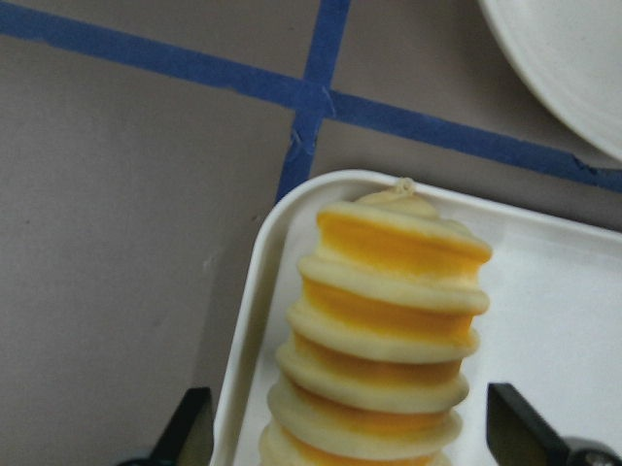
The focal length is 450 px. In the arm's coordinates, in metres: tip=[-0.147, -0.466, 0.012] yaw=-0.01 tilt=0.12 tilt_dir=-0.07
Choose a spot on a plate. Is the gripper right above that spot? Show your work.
Plate: at (560, 44)
Where the gripper would land: (346, 395)
Offset right in the image ≈ 0.081 m
Offset up in the image ≈ 0.122 m
Image right, in the arm's axes = (cos(yaw), sin(yaw)) = (cos(-0.01), sin(-0.01)) = (1.000, -0.010)
Image up, in the arm's axes = (-sin(yaw), cos(yaw)) = (0.010, 1.000)
Move = offset right * image right + offset up * image up = 0.081 * (1.000, -0.010) + 0.122 * (0.010, 1.000) = (0.082, 0.121) m
New position = tip + move = (-0.147, -0.466) + (0.082, 0.121) = (-0.065, -0.345) m
Distance to move = sqrt(0.082^2 + 0.121^2) = 0.146 m
Lined up (within 0.02 m)? 0.146 >= 0.02, so no
